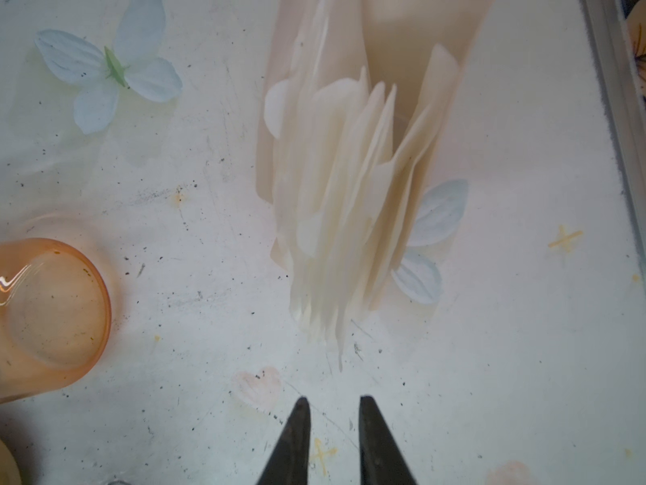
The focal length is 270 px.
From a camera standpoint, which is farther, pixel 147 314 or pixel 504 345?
pixel 147 314

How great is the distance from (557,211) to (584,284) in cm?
5.2

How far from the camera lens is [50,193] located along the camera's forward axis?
22.4 centimetres

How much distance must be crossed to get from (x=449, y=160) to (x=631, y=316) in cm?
16.5

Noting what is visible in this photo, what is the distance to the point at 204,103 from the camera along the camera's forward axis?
213 mm

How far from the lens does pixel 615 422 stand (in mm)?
180

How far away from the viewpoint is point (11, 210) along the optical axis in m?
0.227

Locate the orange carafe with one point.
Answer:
(9, 289)

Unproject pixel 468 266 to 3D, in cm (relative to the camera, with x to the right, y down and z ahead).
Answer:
(10.6, 1.7, 19.2)

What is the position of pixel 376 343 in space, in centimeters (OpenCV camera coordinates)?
(4.0, 7.1, 19.6)

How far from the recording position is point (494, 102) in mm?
194

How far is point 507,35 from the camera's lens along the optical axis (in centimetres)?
19.4

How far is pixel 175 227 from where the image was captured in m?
0.213

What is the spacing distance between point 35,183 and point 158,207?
0.101 meters

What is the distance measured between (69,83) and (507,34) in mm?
328

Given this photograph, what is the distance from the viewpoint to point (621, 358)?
0.181 m

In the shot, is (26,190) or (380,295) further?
(26,190)
